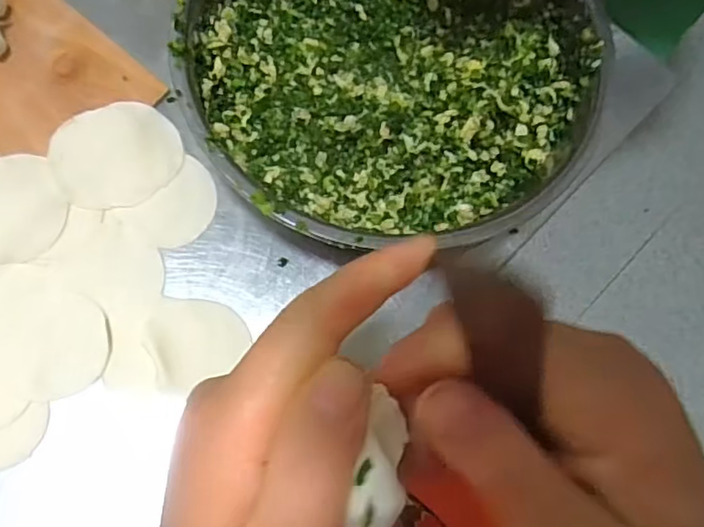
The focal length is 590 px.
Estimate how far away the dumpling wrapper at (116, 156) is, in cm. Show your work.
Opposite edges: (47, 154), (185, 154)
True size ≈ 10.3 cm
Size in pixels = 185 - 47 = 138 px
Distance from the camera = focal length × true size / size in pixels = 590 × 10.3 / 138 = 44.0 cm
